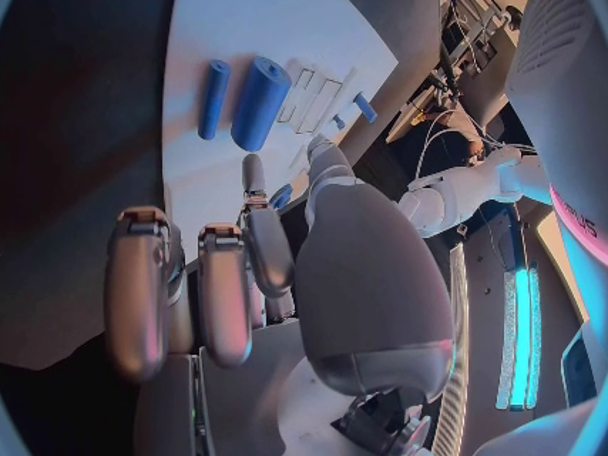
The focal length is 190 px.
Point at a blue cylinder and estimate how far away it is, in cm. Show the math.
Location: (265, 89)
Opposite edges: (240, 146), (275, 64)
Size in the image = sqrt((275 - 240)**2 + (146 - 64)**2) = 89 px
Physical size ~ 6.2 cm
Distance = focal length * physical size / size in the image = 190 * 6.2 / 89 = 13.2 cm
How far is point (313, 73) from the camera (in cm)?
16.9
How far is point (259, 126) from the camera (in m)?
0.146
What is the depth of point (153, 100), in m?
0.098
